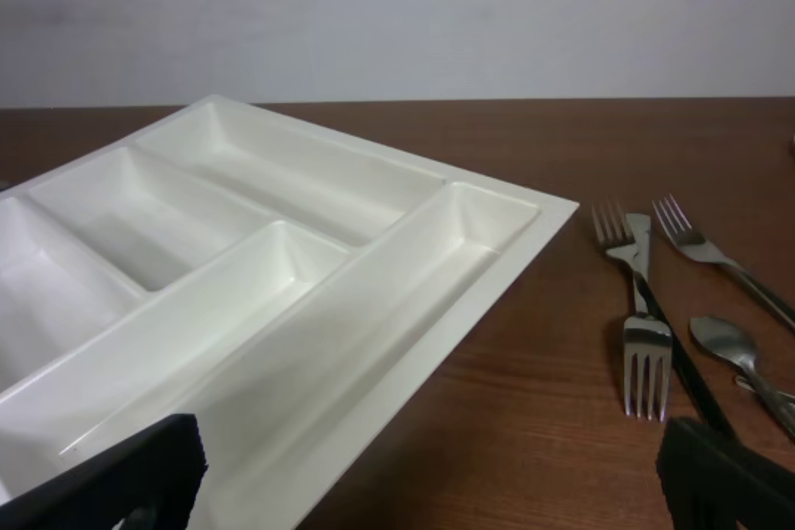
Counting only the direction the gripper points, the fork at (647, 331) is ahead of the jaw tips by 6.5 in.
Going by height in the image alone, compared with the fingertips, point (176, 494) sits lower.
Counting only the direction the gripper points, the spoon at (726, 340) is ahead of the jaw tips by 6.5 in.
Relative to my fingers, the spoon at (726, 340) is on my right.
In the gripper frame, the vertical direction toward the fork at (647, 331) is down.
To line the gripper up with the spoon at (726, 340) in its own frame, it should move 6.9 in right and 3.4 in down.
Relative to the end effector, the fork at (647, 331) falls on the right.
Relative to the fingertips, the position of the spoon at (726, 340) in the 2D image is higher.
